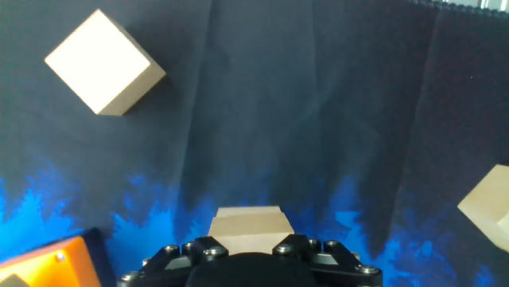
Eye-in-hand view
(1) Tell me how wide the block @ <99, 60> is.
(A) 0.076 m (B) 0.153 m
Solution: A
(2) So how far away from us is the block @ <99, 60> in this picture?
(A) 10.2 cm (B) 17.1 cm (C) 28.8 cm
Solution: C
